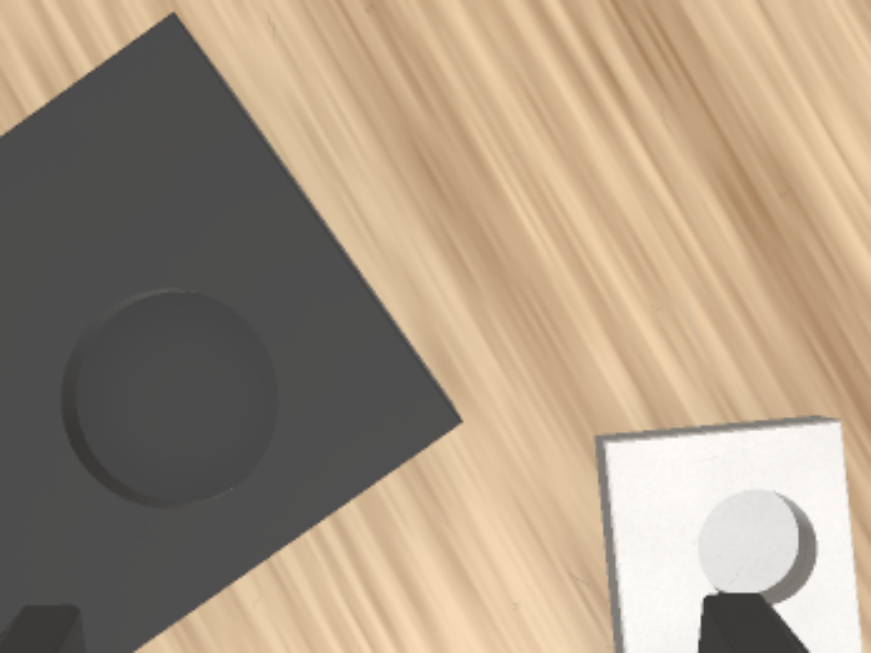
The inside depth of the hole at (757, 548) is 0.4 inches.
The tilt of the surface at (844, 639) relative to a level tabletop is 0 deg.
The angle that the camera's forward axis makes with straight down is 1 deg.
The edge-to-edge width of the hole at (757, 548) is 0.9 inches.
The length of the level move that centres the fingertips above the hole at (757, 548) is 2.8 inches.
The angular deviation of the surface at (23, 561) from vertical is 90 deg.
